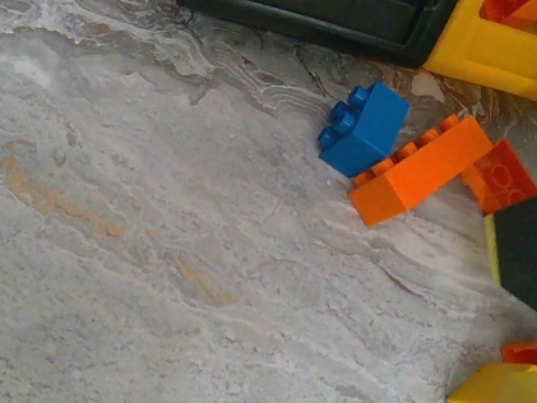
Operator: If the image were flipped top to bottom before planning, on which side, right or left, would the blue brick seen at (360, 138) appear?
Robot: Right
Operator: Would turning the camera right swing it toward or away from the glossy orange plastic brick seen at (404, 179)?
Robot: Toward
